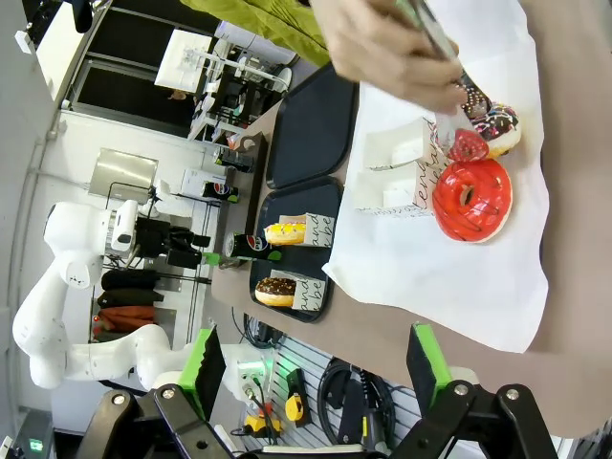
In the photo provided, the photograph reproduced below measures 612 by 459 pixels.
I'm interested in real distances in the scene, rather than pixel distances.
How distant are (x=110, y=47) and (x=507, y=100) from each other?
431.9 centimetres

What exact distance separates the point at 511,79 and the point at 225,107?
8.342 feet

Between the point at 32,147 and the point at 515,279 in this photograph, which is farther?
the point at 32,147

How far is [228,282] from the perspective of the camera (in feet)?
3.332

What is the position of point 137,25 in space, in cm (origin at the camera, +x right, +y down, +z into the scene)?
(-203.5, -253.4, 326.4)

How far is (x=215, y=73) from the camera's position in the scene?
2.348 meters

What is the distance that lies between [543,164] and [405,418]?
19.04 inches

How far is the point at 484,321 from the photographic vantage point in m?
0.304

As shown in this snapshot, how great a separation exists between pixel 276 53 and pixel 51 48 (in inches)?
106.53

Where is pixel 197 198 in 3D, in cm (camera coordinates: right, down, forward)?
(-121.0, -42.0, 370.0)

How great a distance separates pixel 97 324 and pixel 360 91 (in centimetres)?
367.6

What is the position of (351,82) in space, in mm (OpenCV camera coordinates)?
(86, -294, 615)

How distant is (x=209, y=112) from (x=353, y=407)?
2.426 meters

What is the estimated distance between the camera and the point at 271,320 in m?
0.727

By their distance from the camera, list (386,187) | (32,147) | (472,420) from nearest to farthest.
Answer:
(472,420), (386,187), (32,147)

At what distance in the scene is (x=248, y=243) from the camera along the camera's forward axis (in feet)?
2.261

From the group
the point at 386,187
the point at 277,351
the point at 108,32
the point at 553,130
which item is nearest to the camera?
the point at 553,130

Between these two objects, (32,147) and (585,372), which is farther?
(32,147)

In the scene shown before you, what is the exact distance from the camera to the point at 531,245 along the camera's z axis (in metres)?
0.267

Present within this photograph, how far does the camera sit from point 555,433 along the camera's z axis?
0.220m

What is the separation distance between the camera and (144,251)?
600 millimetres

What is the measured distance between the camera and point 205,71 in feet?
7.936

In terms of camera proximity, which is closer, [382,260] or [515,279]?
[515,279]
